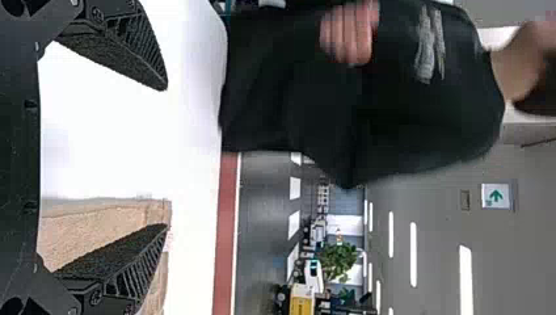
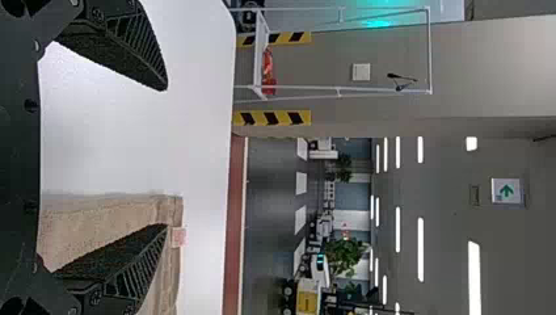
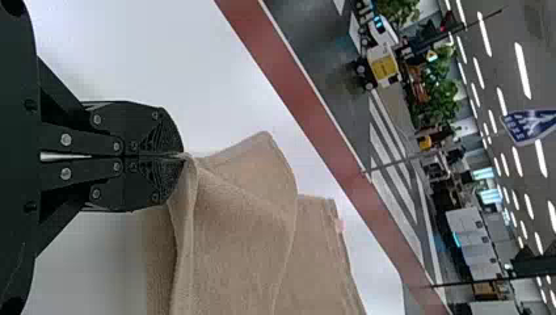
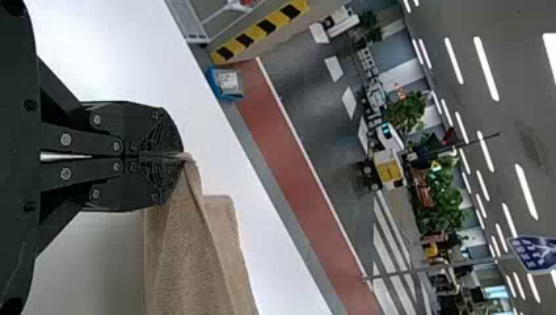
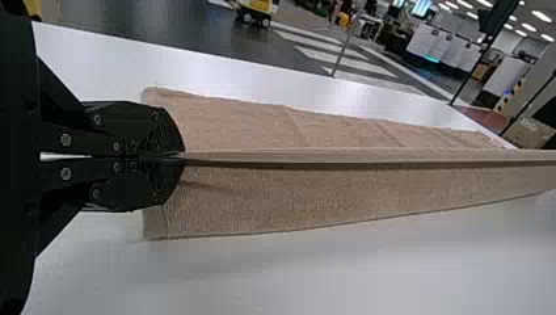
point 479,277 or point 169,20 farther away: Point 169,20
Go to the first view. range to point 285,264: 6.1 meters
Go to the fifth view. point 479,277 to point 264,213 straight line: 0.2 meters
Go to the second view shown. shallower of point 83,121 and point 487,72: Point 83,121
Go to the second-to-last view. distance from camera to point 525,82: 4.0 meters
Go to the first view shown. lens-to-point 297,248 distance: 7.8 meters
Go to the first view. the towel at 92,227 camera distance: 0.3 meters
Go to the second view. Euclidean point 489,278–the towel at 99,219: 4.0 meters
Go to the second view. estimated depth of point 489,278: 3.1 meters
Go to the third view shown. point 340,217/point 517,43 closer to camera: Point 340,217
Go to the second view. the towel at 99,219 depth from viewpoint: 0.3 meters
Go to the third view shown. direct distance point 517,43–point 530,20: 1.0 meters
